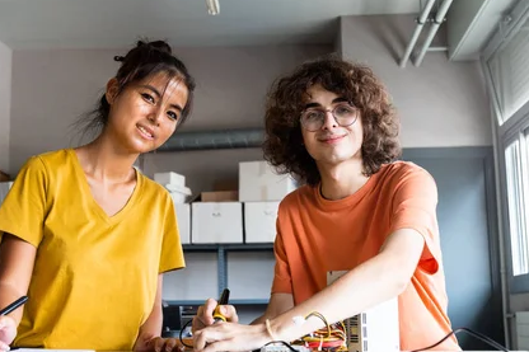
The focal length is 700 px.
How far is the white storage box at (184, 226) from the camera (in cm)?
495.7
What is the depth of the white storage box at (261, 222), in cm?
493.0
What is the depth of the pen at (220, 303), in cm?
124.4
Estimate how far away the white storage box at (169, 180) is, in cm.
498.8
